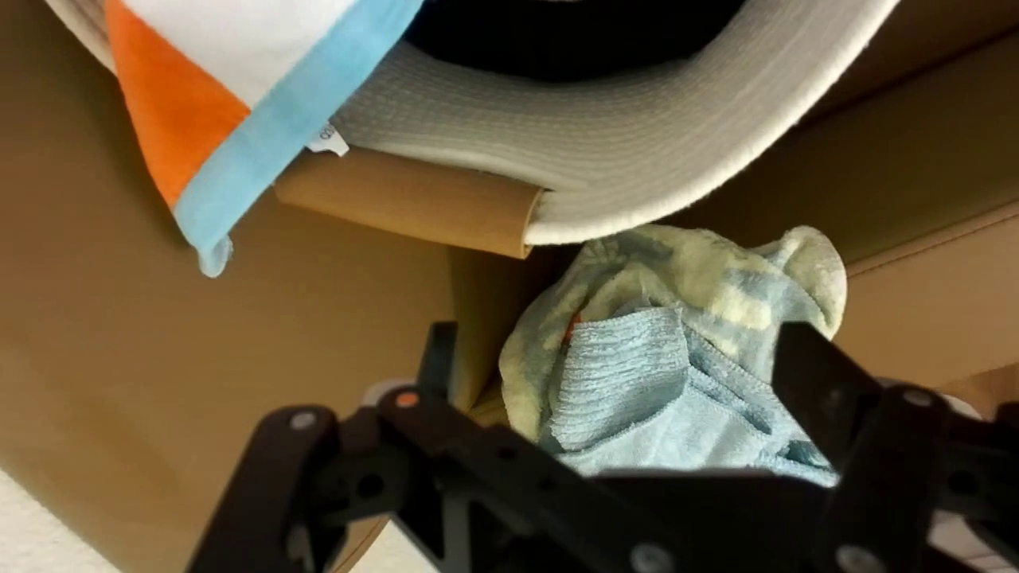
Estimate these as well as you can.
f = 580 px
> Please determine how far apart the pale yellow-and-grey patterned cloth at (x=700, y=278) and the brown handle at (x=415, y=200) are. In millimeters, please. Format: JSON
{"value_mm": 181}
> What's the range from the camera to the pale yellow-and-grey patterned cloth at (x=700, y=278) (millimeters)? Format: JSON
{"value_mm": 343}
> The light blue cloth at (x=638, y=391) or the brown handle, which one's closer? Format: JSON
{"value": "brown handle"}
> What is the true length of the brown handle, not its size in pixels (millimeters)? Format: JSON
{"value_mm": 111}
